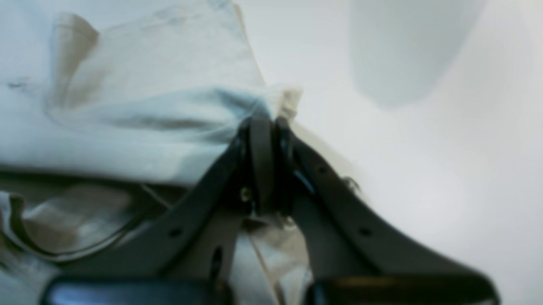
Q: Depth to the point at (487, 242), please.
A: 15.2 centimeters.
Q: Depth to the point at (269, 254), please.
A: 13.6 centimeters.
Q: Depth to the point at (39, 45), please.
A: 20.5 centimeters.
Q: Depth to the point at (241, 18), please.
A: 21.2 centimeters.
